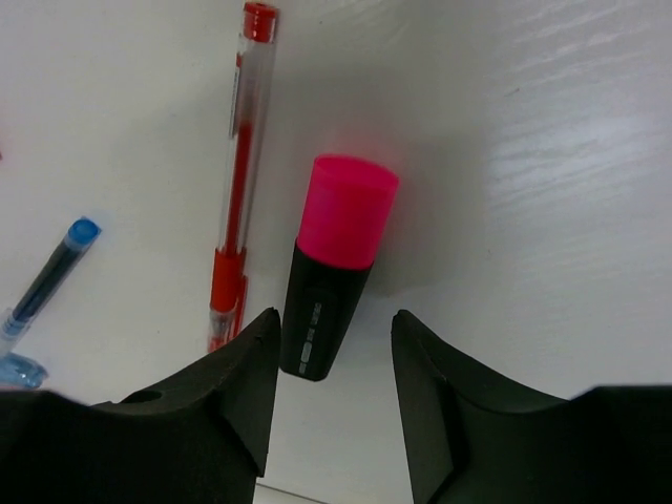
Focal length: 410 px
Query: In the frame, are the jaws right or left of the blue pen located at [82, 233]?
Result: Right.
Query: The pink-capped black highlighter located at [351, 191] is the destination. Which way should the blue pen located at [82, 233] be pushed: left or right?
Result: Right.
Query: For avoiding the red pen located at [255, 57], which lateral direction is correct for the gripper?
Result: Right.
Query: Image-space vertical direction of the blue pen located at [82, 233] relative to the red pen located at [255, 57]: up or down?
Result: Down.
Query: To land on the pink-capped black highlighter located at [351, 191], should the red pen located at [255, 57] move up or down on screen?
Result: Down.
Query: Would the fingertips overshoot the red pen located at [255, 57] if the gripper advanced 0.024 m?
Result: No.
